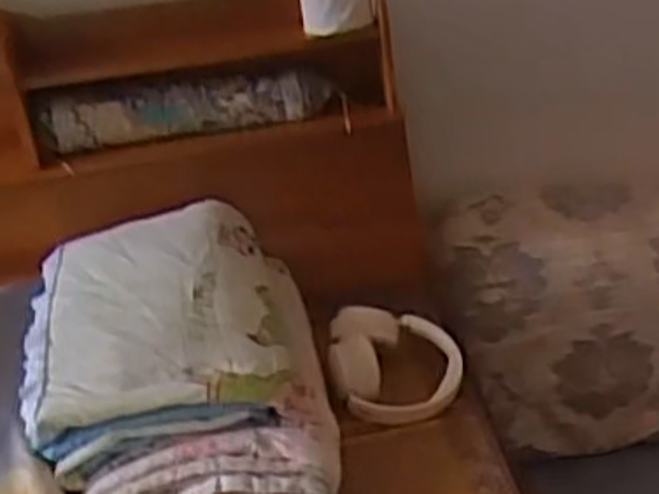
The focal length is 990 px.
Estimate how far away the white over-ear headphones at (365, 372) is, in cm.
125.1
